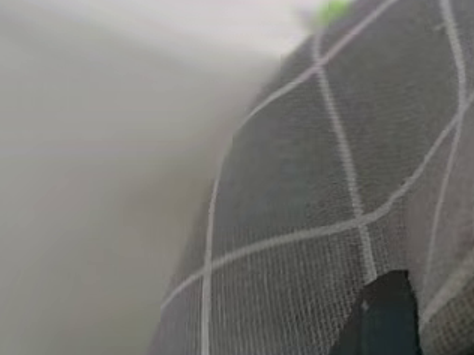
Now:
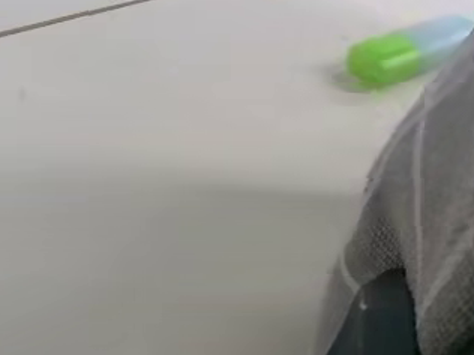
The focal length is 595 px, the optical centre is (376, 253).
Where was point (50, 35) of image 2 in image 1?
out of view
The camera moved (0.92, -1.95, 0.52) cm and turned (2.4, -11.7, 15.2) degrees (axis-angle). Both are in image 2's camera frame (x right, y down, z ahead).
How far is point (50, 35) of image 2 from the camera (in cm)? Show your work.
Same point in image 1: out of view, so can't triangulate
Depth ≈ 25.1 cm
